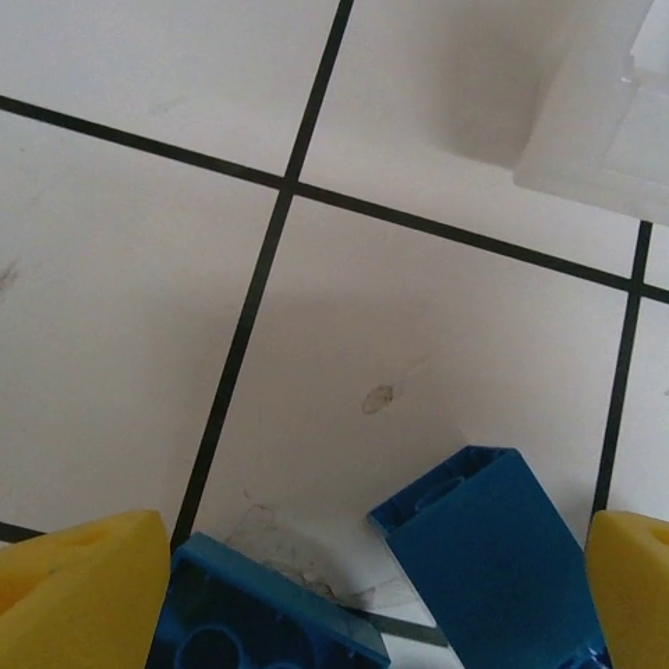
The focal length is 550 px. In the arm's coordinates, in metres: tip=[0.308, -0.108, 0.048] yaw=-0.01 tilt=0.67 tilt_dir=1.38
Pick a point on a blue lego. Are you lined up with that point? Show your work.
Blue lego: pixel (477, 535)
Going straight down, the gripper lands at: (350, 510)
Gap right in the image ~ 0.022 m
Gap up in the image ~ -0.002 m
Image right, in the arm's axes = (cos(yaw), sin(yaw)) = (cos(-0.01), sin(-0.01)) = (1.000, -0.010)
Image up, in the arm's axes = (-sin(yaw), cos(yaw)) = (0.010, 1.000)
Move = gap right * image right + gap up * image up = 0.022 * (1.000, -0.010) + (-0.002) * (0.010, 1.000) = (0.022, -0.002) m
New position = tip + move = (0.308, -0.108) + (0.022, -0.002) = (0.330, -0.110) m
Distance to move = sqrt(0.022**2 + (-0.002)**2) = 0.022 m
Lined up (within 0.02 m)? 0.022 >= 0.02, so no
